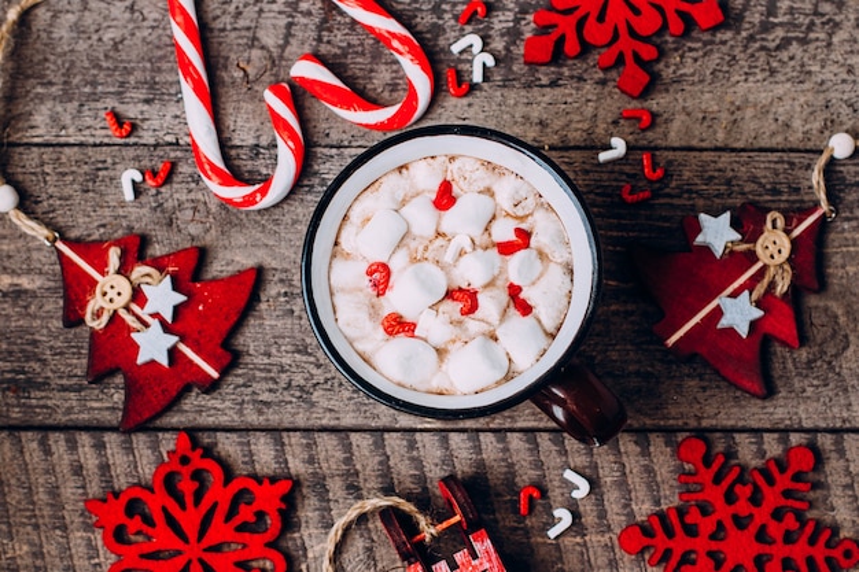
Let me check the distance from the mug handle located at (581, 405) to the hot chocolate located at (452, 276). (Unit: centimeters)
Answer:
5.5 centimeters.
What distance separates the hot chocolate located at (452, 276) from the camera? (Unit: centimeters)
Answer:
37.3 centimeters.
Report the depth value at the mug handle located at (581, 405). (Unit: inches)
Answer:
14.6 inches.
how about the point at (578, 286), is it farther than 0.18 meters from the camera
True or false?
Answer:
True.
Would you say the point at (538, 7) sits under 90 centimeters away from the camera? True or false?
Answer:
True.
